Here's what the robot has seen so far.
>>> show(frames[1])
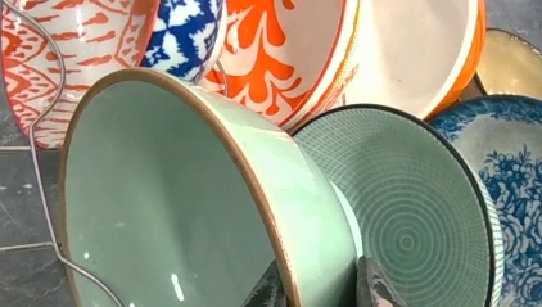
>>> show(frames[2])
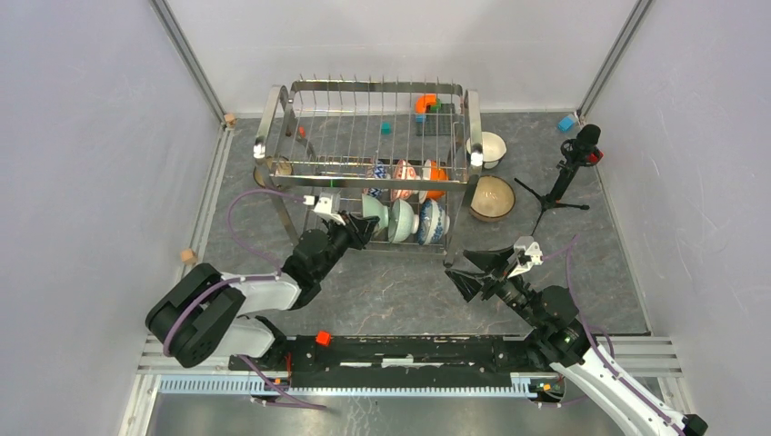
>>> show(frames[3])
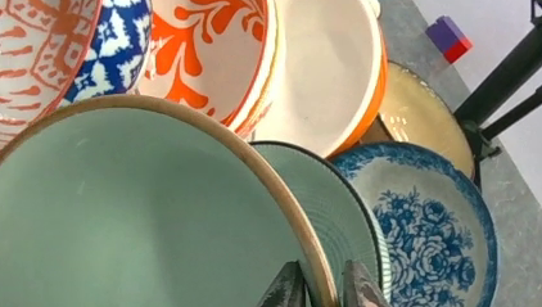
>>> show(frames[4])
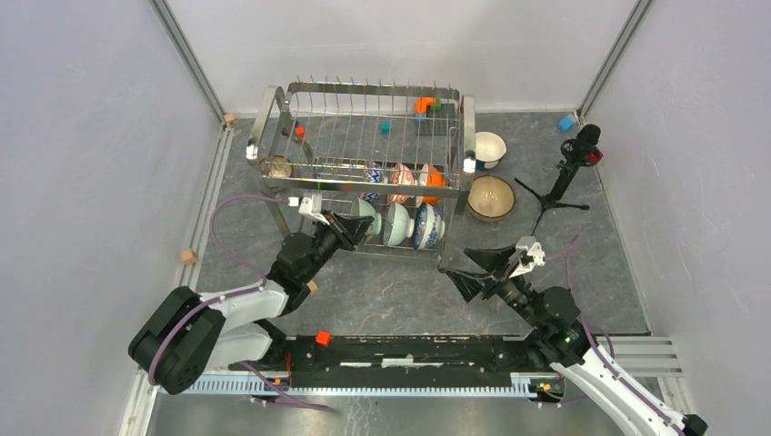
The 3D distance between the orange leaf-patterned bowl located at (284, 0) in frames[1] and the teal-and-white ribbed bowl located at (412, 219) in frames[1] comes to 131 mm.
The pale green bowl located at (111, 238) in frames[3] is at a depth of 178 mm.
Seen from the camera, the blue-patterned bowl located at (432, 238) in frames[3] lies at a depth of 293 mm.
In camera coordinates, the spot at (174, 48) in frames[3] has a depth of 312 mm.
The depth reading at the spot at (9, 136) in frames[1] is 272 mm.
